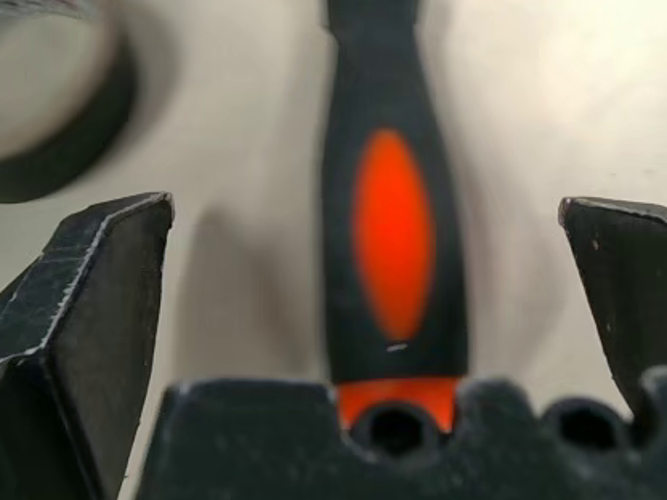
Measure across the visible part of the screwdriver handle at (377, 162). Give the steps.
Physical span ≈ 2.0 cm
Opposite edges: (323, 166), (446, 159)
Apparent span = √((446 - 323)² + (166 - 159)²) = 123 px
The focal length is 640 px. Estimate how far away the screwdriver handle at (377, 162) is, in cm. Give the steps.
Depth = focal length × physical span / apparent span = 640 × 2.0 / 123 = 10.4 cm
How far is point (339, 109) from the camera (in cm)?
10.9
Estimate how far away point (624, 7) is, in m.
0.13
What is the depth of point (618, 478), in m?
0.05
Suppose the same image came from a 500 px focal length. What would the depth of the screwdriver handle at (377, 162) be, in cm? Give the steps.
Depth = focal length × physical span / apparent span = 500 × 2.0 / 123 = 8.1 cm
